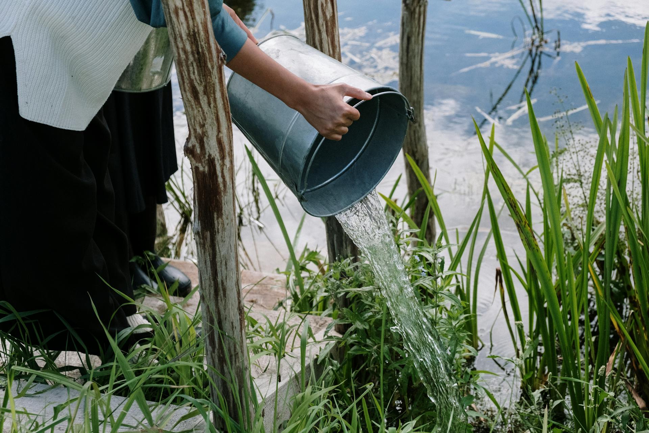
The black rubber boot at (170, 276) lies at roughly eight feet from the camera.
